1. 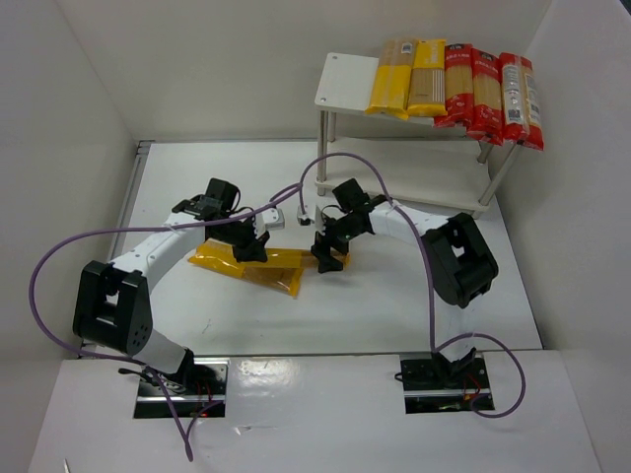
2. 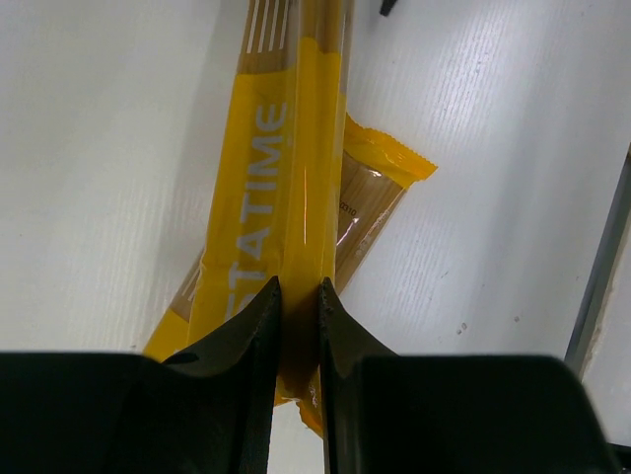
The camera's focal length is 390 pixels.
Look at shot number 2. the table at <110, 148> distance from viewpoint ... 22.5 cm
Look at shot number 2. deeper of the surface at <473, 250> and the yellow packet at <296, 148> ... the surface at <473, 250>
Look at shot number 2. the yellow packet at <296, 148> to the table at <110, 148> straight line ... 14.2 cm
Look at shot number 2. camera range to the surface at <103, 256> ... 23.1 cm
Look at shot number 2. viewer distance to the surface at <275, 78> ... 17.0 cm
